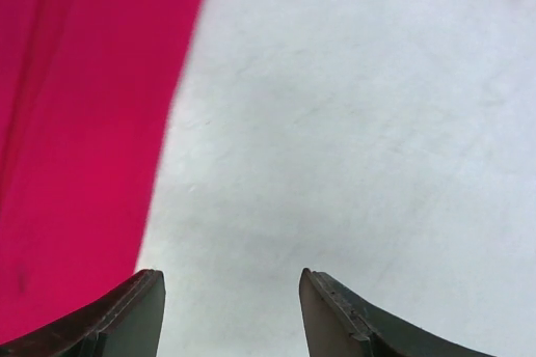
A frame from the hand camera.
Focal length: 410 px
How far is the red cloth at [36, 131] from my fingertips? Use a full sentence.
The Euclidean distance from the gripper fingertips to the red cloth at [36, 131] is 8.6 in.
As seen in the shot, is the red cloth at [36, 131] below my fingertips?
No.
